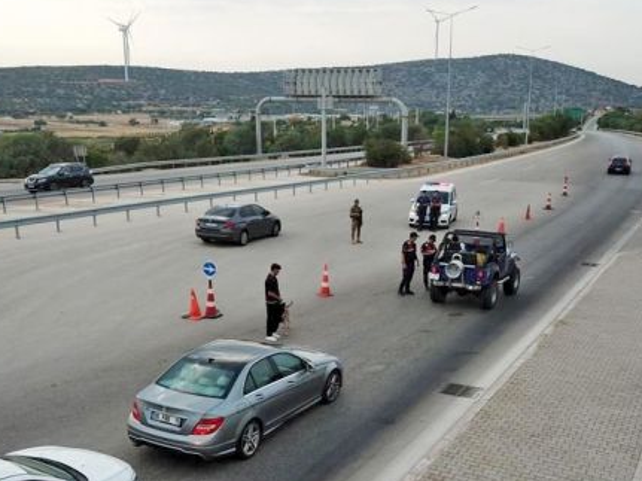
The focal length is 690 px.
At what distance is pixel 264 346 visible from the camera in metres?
9.79

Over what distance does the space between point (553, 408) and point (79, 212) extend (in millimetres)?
20023

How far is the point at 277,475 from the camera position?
8.26m

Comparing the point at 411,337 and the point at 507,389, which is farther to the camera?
the point at 411,337

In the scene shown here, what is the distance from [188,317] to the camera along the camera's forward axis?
15.0 metres

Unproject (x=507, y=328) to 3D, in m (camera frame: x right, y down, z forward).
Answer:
(3.94, 1.86, 14.53)

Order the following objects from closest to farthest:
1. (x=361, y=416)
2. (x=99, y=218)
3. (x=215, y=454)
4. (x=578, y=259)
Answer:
(x=215, y=454)
(x=361, y=416)
(x=578, y=259)
(x=99, y=218)

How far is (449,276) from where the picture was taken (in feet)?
51.3

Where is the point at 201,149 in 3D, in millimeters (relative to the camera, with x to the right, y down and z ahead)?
(-13513, -10283, 77723)

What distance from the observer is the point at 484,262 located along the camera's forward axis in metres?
15.8

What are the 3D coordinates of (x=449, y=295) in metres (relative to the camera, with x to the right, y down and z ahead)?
(3.19, 1.38, 17.12)

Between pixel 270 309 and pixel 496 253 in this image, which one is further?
pixel 496 253

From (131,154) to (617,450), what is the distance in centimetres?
7208

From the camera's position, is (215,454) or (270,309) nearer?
(215,454)

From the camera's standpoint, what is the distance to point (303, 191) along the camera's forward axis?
131 ft

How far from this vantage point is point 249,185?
4295cm

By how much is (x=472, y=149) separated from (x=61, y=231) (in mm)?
55942

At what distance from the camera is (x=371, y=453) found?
8.93 meters

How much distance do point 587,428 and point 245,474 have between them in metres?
4.70

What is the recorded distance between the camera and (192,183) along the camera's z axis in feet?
145

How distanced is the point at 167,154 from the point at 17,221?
159 ft

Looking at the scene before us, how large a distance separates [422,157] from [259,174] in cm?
2231

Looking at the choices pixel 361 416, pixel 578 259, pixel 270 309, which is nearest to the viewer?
pixel 361 416
